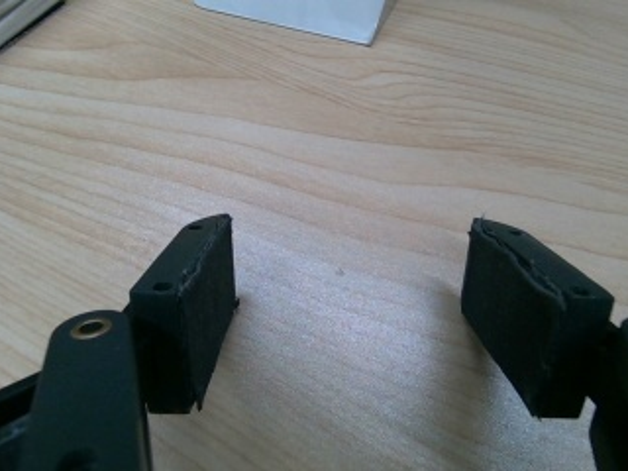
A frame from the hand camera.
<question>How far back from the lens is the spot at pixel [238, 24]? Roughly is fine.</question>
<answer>It's about 178 millimetres away.</answer>
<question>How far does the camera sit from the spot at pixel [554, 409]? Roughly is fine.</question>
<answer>I'd estimate 69 millimetres.</answer>
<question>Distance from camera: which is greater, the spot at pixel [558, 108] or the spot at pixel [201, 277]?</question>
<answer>The more distant is the spot at pixel [558, 108].</answer>
